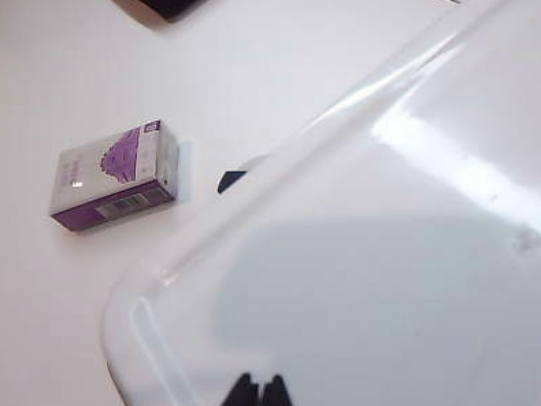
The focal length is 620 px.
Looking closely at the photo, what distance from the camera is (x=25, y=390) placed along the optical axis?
1.185 ft

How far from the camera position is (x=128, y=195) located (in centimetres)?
39.3

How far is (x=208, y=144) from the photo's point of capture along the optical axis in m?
0.42

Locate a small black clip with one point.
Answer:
(236, 177)

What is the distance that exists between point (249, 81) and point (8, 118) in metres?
0.22

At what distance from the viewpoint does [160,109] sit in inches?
18.40

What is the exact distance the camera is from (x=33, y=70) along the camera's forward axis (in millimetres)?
567

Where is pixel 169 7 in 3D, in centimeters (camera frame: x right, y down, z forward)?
(-8.6, -16.5, 52.6)

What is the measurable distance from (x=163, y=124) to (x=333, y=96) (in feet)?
0.38

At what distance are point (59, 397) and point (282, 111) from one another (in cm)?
21.2

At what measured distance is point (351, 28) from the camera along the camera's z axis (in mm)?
440

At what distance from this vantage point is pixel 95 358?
35.4cm

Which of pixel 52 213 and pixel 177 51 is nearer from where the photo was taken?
pixel 52 213

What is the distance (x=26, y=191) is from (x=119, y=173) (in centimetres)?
11.0

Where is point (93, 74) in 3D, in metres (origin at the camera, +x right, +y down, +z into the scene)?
(-0.147, -0.107, 0.529)

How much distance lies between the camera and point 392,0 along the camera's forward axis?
0.44m

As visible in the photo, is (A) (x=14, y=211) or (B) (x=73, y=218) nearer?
(B) (x=73, y=218)

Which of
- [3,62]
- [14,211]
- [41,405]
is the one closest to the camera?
[41,405]
